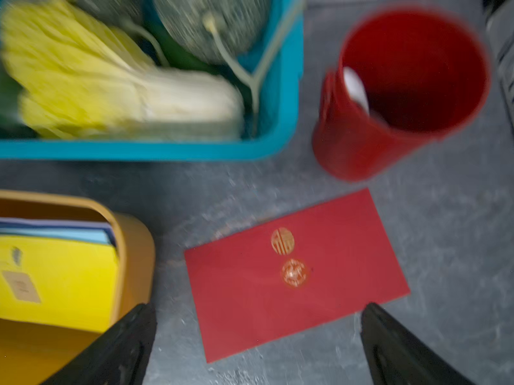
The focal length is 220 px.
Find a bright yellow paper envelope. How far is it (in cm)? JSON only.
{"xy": [46, 281], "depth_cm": 21.2}
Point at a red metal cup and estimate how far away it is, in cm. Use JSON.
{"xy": [414, 54], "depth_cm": 17.8}
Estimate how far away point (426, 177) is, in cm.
24.5
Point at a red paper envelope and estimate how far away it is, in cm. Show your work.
Pixel: (283, 277)
Edges: (196, 307), (388, 240)
Size in the image = √((388 - 196)² + (307 - 240)²) = 203 px
True size ≈ 22.1 cm
Depth = focal length × true size / size in the image = 220 × 22.1 / 203 = 24.0 cm
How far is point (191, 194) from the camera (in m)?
0.261
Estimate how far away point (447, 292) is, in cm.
22.3
